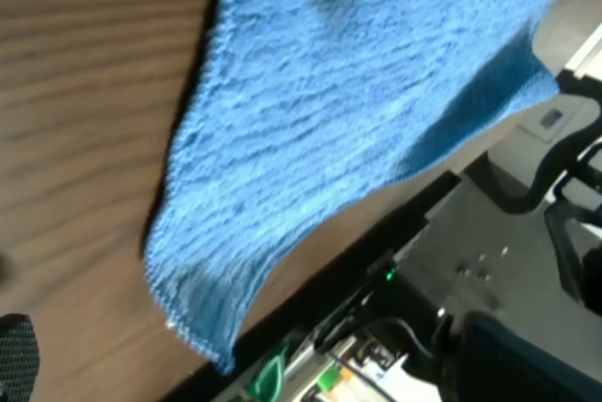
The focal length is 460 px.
From the hand camera's perspective, the cloth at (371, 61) is offset from the gripper centerline by 40 millimeters up.
Measured sideways from the fingers, the position of the cloth is 43 millimeters to the right.
Seen from the camera, the cloth lies at a depth of 150 millimeters.
